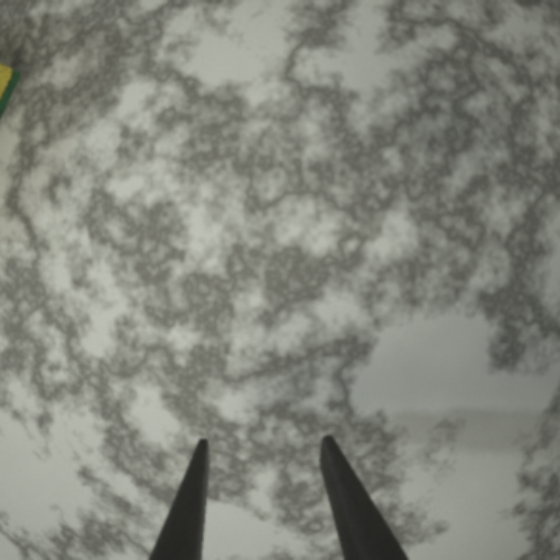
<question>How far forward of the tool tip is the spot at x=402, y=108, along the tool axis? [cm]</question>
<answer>Approximately 3.7 cm</answer>
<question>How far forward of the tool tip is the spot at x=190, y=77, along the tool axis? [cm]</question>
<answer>Approximately 5.9 cm</answer>
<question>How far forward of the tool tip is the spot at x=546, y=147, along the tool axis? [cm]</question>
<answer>Approximately 2.0 cm</answer>
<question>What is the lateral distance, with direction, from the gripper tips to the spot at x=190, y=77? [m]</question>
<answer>Left by 0.031 m</answer>
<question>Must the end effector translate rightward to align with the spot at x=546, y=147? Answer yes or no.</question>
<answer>Yes</answer>
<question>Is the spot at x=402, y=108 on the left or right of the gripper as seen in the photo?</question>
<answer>Right</answer>
